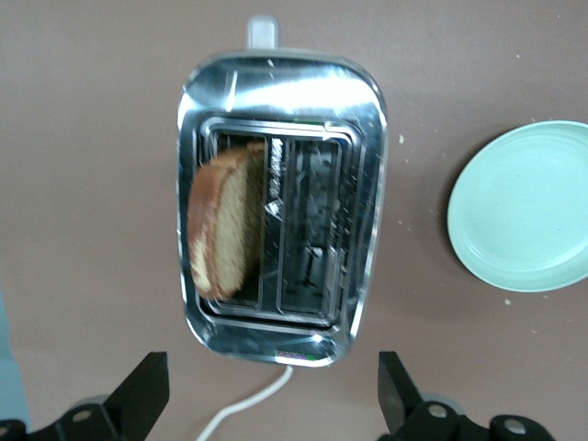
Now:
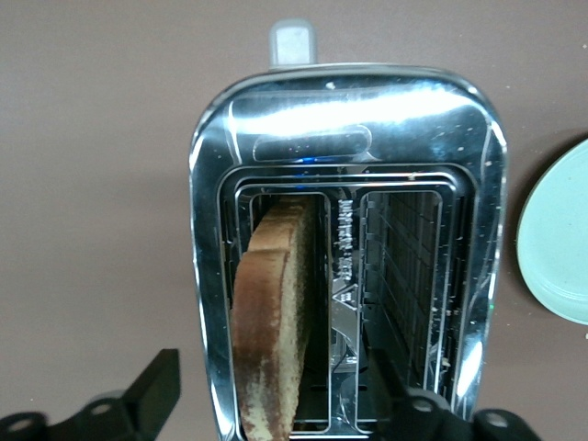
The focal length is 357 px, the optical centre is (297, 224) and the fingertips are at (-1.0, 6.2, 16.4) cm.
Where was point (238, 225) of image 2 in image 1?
[207, 153]
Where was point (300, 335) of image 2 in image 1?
[249, 243]
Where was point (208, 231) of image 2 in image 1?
[187, 154]
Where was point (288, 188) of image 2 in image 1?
[242, 130]
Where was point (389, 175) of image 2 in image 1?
[308, 127]
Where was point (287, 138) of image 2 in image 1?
[241, 95]
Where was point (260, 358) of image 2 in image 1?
[202, 223]
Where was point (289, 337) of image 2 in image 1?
[232, 228]
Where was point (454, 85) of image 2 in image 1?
[350, 70]
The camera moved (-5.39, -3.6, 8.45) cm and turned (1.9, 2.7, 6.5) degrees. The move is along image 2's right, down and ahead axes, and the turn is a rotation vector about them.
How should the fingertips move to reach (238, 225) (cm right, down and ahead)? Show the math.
Same point in image 1: (207, 153)
Lens distortion: small
With the camera's turn undone = (207, 153) rotated by (-1.9, -2.7, -6.5) degrees = (183, 176)
Shift in x = 183 - 238 = -55 px
Pixels from centre = 183 - 297 = -114 px
Depth = (focal length * move right - pixels from centre * move ahead) / shift = (357 * (-5.39) - (-114) * 8.45) / (-55) = (-1924.23 - (-963.3)) / (-55) = -960.93 / (-55) = 17.5 cm
Right of the camera = (x - centre x) * depth / focal length = (238 - 297) * 17.5 / 357 = -2.9 cm
Down from the camera = (y - centre y) * depth / focal length = (225 - 224) * 17.5 / 357 = 0.0 cm
Offset = (right, down, depth) - fingertips = (-2.9, 0.0, 17.5) - (-1.0, 6.2, 16.4) = (-1.9, -6.2, 1.1) cm
Would the fingertips close on that exact spot? no
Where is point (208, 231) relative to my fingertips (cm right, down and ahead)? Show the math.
Same point in image 1: (187, 154)
Lens distortion: small
With the camera's turn undone = (187, 154) rotated by (-1.9, -2.7, -6.5) degrees = (162, 179)
Shift in y = 179 - 231 = -52 px
Pixels from centre = 179 - 224 = -45 px
Depth = (focal length * move down - pixels from centre * move ahead) / shift = (357 * (-3.6) - (-45) * 8.45) / (-52) = (-1285.2 - (-380.25)) / (-52) = -904.95 / (-52) = 17.4 cm
Right of the camera = (x - centre x) * depth / focal length = (208 - 297) * 17.4 / 357 = -4.3 cm
Down from the camera = (y - centre y) * depth / focal length = (231 - 224) * 17.4 / 357 = 0.3 cm
Offset = (right, down, depth) - fingertips = (-4.3, 0.3, 17.4) - (-1.0, 6.2, 16.4) = (-3.3, -5.9, 1.0) cm
Would the fingertips close on that exact spot? no
